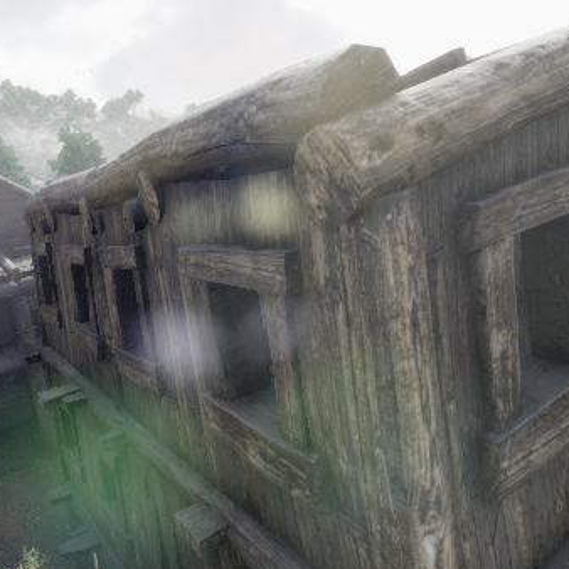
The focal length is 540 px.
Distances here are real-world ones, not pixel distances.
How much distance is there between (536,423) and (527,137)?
60.3 inches

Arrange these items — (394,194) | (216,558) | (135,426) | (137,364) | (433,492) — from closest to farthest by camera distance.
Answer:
(394,194) < (433,492) < (216,558) < (137,364) < (135,426)

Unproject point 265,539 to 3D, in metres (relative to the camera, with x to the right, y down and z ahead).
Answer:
(-0.15, 1.74, 3.75)

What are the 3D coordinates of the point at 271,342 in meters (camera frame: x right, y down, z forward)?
(-0.09, 0.33, 3.13)

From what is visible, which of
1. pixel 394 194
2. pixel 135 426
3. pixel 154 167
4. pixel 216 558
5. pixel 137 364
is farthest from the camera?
pixel 135 426

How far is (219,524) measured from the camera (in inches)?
160

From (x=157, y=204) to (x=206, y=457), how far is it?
2100 mm

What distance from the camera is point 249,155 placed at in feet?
9.61

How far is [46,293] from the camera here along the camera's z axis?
937cm

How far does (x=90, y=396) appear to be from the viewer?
730 cm

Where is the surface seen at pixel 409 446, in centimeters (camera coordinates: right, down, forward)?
(56, 74, 256)

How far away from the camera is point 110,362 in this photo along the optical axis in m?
6.34

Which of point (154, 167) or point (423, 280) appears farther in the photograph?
point (154, 167)

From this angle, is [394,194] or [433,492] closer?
[394,194]

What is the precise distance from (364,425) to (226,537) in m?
2.03

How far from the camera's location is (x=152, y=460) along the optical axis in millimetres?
5281

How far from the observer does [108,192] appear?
5153mm

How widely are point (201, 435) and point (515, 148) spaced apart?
3112 mm

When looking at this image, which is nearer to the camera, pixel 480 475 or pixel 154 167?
pixel 480 475

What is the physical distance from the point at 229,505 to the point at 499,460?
2.14 metres

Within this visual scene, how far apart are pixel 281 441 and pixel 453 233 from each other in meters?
1.53

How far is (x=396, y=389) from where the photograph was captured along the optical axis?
2.52m

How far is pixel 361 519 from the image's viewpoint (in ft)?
9.38
